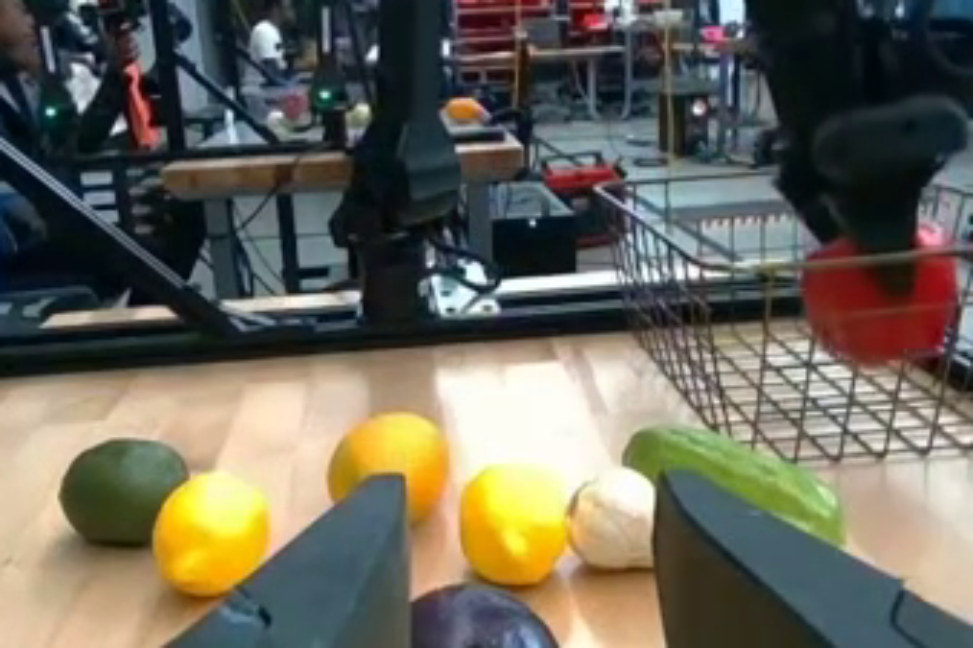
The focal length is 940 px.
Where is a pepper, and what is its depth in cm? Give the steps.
Location: (879, 298)
Endpoints: (807, 312), (961, 285)
Size in the image = √((961 − 807)² + (312 − 285)²) = 156 px
True size ≈ 8.1 cm
Depth = focal length × true size / size in the image = 940 × 8.1 / 156 = 48.8 cm
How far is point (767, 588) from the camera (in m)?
0.077
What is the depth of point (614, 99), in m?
4.567
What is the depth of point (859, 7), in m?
0.483
